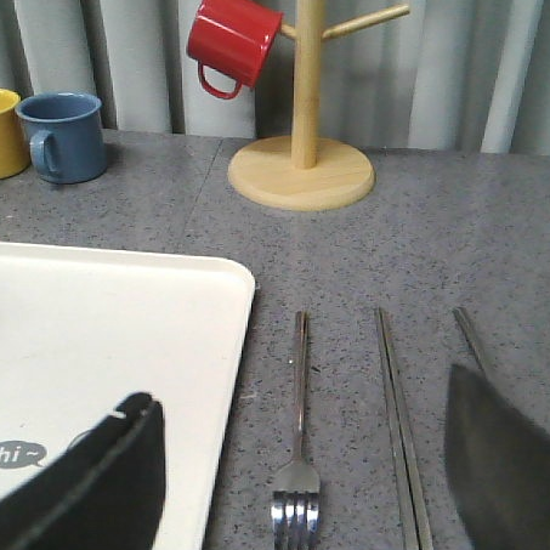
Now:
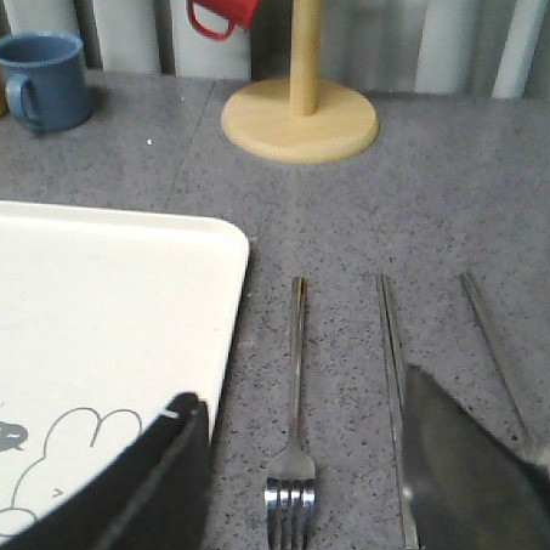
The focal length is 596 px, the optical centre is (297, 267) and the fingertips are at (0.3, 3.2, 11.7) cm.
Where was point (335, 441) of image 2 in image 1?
[338, 458]
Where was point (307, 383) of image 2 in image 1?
[311, 406]
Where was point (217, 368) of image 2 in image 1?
[225, 392]
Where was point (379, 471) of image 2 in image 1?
[380, 486]
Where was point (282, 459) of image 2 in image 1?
[288, 474]
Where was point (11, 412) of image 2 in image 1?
[30, 432]
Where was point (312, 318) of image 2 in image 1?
[314, 348]
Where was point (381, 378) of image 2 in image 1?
[381, 401]
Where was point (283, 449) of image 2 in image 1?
[288, 465]
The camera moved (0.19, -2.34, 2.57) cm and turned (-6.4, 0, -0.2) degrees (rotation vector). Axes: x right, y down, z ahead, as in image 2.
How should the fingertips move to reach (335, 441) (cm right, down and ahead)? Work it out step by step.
Match in image 1: (338, 458)
Lens distortion: small
With the camera's turn undone = (338, 458) rotated by (6.4, 0, 0.2) degrees = (336, 387)
Shift in y = 387 - 441 = -54 px
Pixels from centre = 387 - 267 = 120 px
Depth = (focal length × move down - pixels from centre × move ahead) / shift = (596 × (-2.34) - 120 × 2.57) / (-54) = (-1394.64 - 308.4) / (-54) = -1703.04 / (-54) = 31.5 cm
Right of the camera = (x - centre x) × depth / focal length = (335 - 297) × 31.5 / 596 = 2.0 cm
Down from the camera = (y - centre y) × depth / focal length = (441 - 267) × 31.5 / 596 = 9.2 cm
Offset = (right, down, depth) - fingertips = (2.0, 9.2, 31.5) - (0.3, 3.2, 11.7) = (1.7, 6.0, 19.8) cm
Is that point where the fingertips would close? no
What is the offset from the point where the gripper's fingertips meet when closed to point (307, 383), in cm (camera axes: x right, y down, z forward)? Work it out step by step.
Match in image 1: (311, 406)
Lens distortion: small
With the camera's turn undone = (311, 406) rotated by (6.4, 0, 0.2) degrees = (310, 337)
Shift in y = 337 - 383 = -46 px
Pixels from centre = 337 - 267 = 70 px
Depth = (focal length × move down - pixels from centre × move ahead) / shift = (596 × (-2.34) - 70 × 2.57) / (-46) = (-1394.64 - 179.9) / (-46) = -1574.54 / (-46) = 34.2 cm
Right of the camera = (x - centre x) × depth / focal length = (307 - 297) × 34.2 / 596 = 0.6 cm
Down from the camera = (y - centre y) × depth / focal length = (383 - 267) × 34.2 / 596 = 6.7 cm
Offset = (right, down, depth) - fingertips = (0.6, 6.7, 34.2) - (0.3, 3.2, 11.7) = (0.3, 3.5, 22.5) cm
Is that point where the fingertips would close? no
